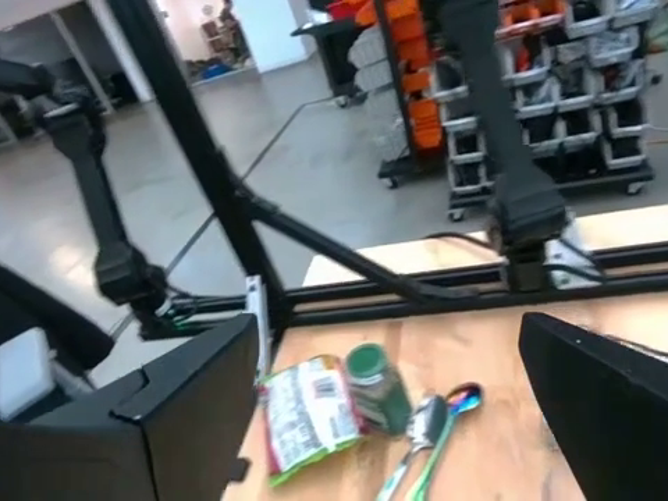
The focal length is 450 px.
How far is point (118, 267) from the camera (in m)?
0.69
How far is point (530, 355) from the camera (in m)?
0.10
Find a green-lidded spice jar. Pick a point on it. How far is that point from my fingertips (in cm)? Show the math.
Where the fingertips would meet: at (387, 330), depth ≈ 10.9 cm
Green-lidded spice jar: at (375, 377), depth ≈ 43.6 cm
Forward = object depth - fingertip depth = 43.6 - 10.9 = 32.7 cm
Right of the fingertips ≈ 2.0 cm
Down from the fingertips ≈ 10.2 cm
Straight-line distance = √(forward² + right² + down²) = √(32.7² + 2.0² + 10.2²) = 34.3 cm
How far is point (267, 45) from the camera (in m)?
5.04
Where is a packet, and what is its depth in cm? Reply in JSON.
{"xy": [316, 426], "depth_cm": 49.1}
